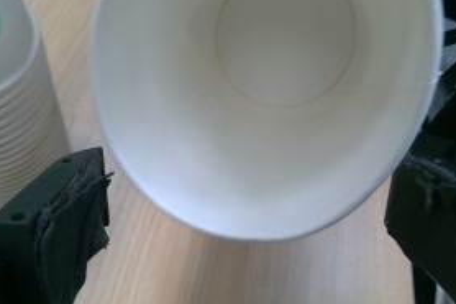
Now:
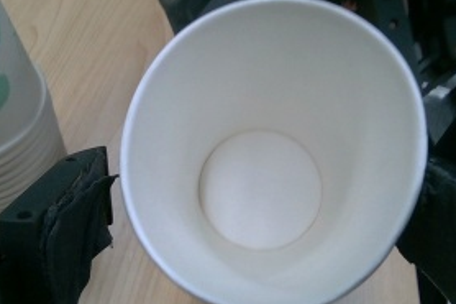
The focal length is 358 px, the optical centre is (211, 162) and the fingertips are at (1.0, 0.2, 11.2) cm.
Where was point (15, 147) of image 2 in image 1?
[6, 92]
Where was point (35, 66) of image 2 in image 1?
[28, 9]
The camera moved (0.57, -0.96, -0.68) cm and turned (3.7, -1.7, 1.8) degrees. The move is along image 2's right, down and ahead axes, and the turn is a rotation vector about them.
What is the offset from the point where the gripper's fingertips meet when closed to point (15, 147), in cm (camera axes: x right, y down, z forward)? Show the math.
Same point in image 1: (6, 92)
Lens distortion: small
With the camera's turn undone = (6, 92) rotated by (-3.7, 1.7, -1.8) degrees = (20, 123)
Parallax in y = 123 - 147 = -24 px
Pixels from centre = 123 - 162 = -39 px
Depth = (focal length * move down - pixels from centre * move ahead) / parallax = (358 * (-0.96) - (-39) * (-0.68)) / (-24) = (-343.68 - 26.52) / (-24) = -370.2 / (-24) = 15.4 cm
Right of the camera = (x - centre x) * depth / focal length = (15 - 211) * 15.4 / 358 = -8.4 cm
Down from the camera = (y - centre y) * depth / focal length = (147 - 162) * 15.4 / 358 = -0.6 cm
Offset = (right, down, depth) - fingertips = (-8.4, -0.6, 15.4) - (1.0, 0.2, 11.2) = (-9.4, -0.8, 4.2) cm
Between the fingers? no
